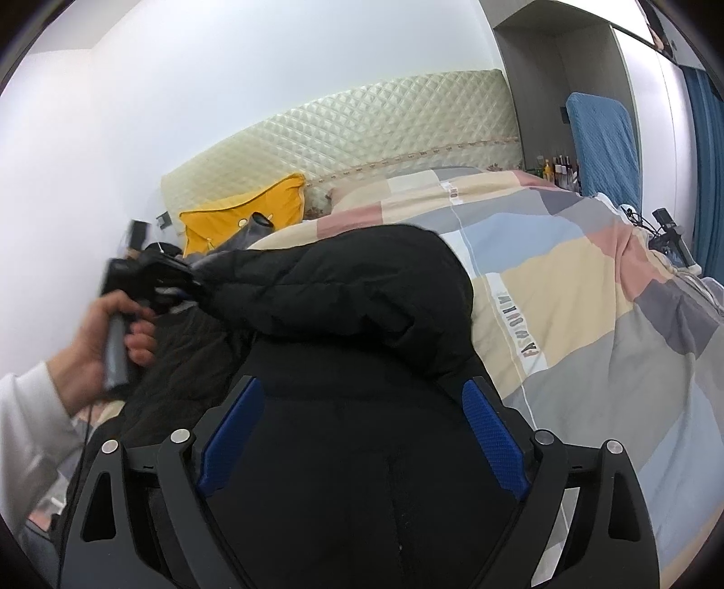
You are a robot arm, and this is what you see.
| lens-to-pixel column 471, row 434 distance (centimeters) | 19.5 |
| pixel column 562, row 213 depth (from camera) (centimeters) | 50.7 |
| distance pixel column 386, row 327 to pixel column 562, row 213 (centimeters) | 57.4 |
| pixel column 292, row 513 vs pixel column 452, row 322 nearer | pixel column 292, row 513 |
